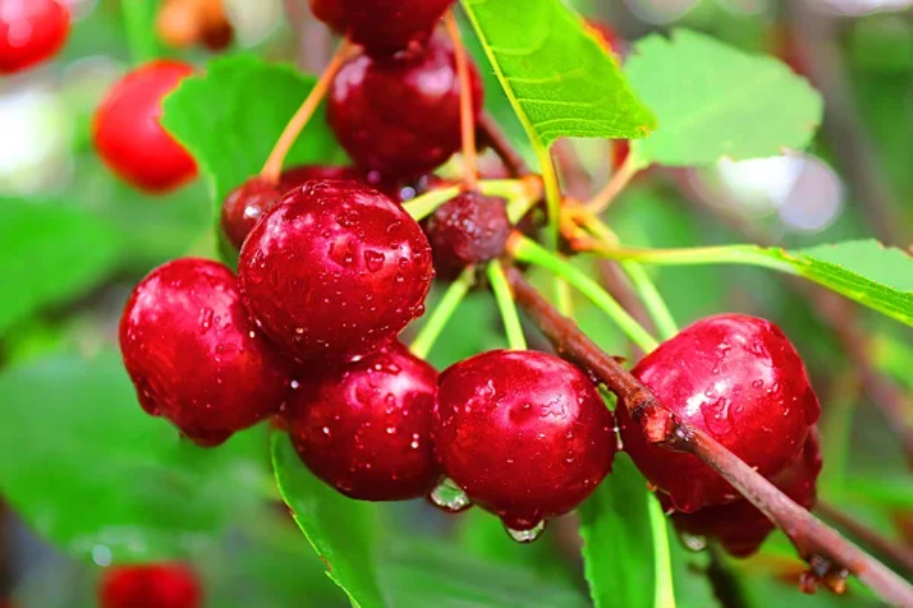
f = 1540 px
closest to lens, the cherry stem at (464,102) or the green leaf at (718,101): the cherry stem
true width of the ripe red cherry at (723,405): 0.018m
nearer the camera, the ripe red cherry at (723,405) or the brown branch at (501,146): the ripe red cherry
